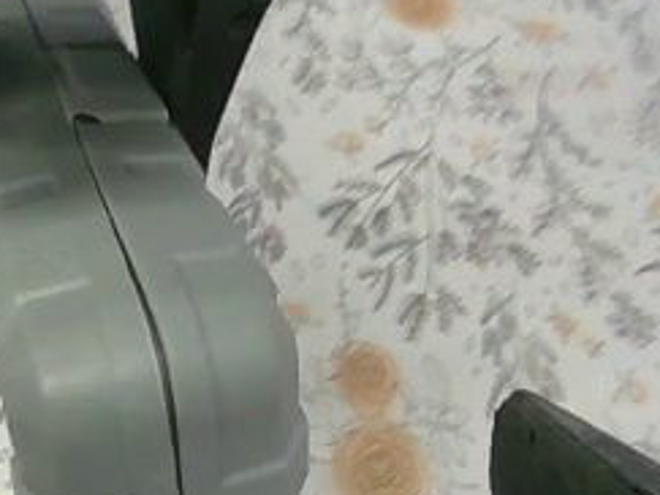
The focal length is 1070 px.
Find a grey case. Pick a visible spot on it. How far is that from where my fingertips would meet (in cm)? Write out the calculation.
Where the fingertips would meet: pixel (206, 417), depth ≈ 14.9 cm
Grey case: pixel (137, 333), depth ≈ 16.0 cm
Ahead = object depth - fingertip depth = 16.0 - 14.9 = 1.1 cm
Right of the fingertips ≈ -1.0 cm
Down from the fingertips ≈ -1.1 cm
Straight-line distance = √(ahead² + right² + down²) = √(1.1² + (-1.0)² + (-1.1)²) = 1.8 cm
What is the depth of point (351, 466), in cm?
42.6
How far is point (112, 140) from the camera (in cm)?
20.7
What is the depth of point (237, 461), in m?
0.166
